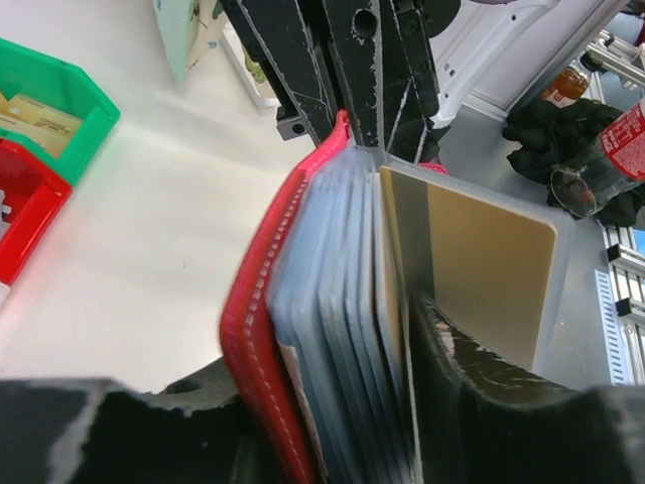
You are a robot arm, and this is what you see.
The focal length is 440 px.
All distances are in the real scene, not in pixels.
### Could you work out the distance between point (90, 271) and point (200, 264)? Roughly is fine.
About 11 cm apart.

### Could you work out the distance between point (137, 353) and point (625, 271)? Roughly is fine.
About 81 cm apart.

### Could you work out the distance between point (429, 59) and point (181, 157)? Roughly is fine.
About 47 cm apart.

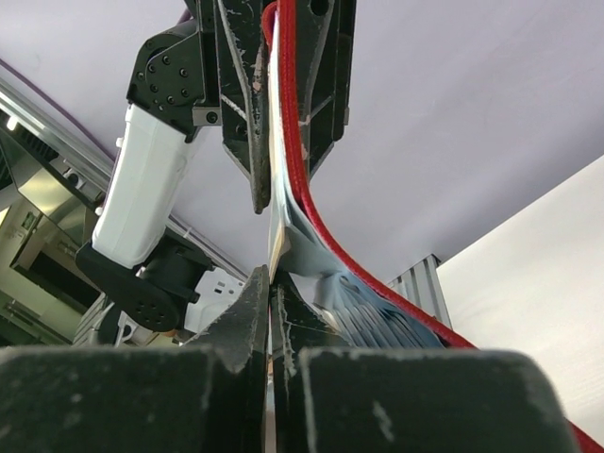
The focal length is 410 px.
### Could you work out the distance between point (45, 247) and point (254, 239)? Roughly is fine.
About 498 cm apart.

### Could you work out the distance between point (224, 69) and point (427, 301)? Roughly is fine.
About 57 cm apart.

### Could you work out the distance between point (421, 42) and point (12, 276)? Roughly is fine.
About 540 cm apart.

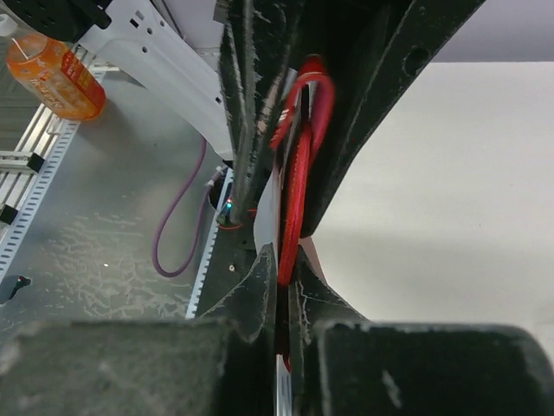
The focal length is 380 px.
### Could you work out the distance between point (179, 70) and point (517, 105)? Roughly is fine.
About 50 cm apart.

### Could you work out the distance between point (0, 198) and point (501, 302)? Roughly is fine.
About 83 cm apart.

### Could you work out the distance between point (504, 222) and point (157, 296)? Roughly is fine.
About 49 cm apart.

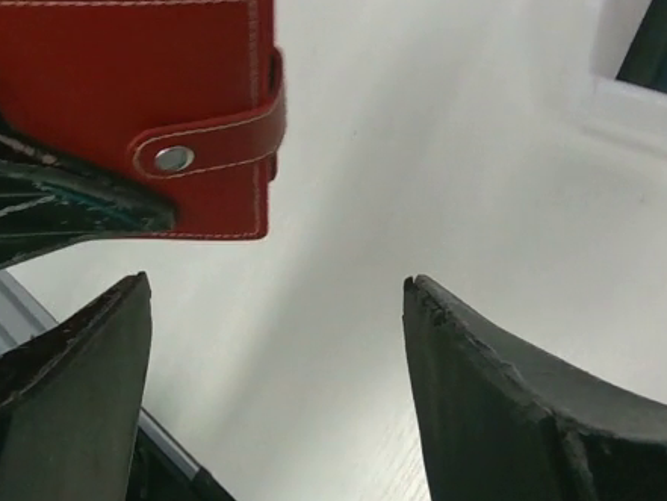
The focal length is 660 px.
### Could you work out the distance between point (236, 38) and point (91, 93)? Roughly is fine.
About 4 cm apart.

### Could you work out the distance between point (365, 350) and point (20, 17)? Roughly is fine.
About 32 cm apart.

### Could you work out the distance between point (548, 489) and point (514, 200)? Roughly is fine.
About 33 cm apart.

